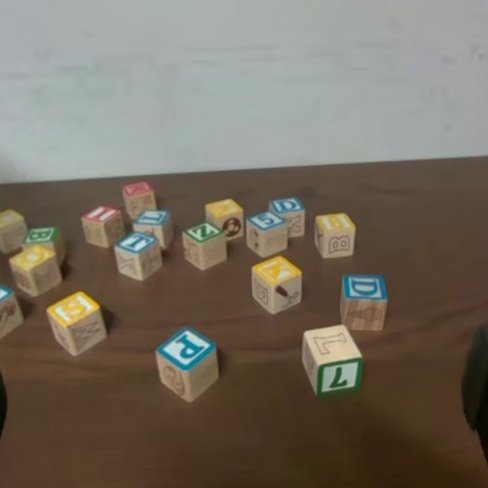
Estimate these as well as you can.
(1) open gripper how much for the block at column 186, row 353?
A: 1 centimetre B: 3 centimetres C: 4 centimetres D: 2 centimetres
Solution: C
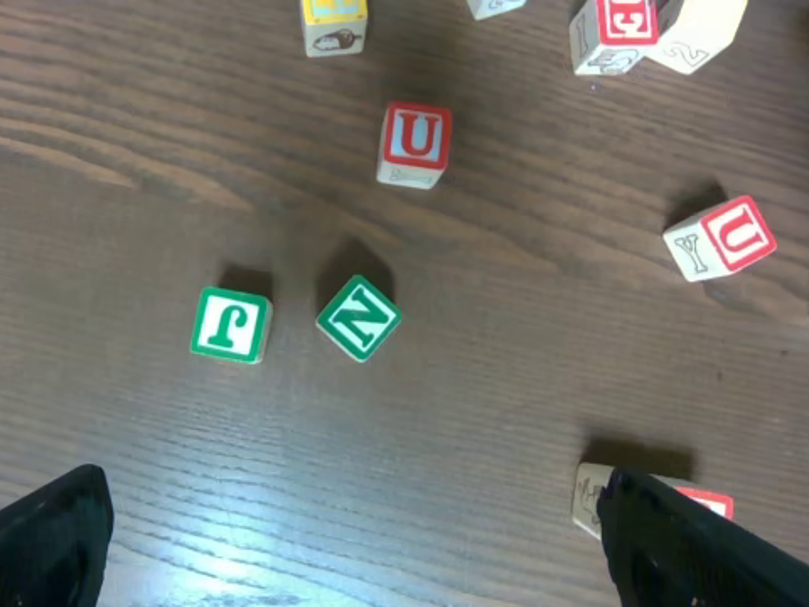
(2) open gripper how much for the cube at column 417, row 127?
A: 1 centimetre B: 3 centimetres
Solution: B
